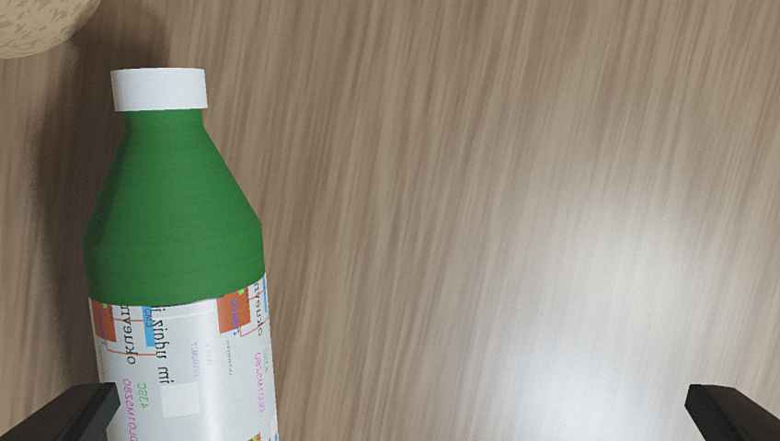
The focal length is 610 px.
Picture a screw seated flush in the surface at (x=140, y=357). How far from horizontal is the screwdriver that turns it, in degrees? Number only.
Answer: 72
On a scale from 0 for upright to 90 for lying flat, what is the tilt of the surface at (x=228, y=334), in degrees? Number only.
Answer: 52
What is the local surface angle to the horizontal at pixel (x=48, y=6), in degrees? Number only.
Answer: 89
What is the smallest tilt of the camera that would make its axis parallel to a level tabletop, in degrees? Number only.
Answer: 76
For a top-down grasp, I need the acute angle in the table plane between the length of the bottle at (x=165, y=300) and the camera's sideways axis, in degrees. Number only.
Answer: 88
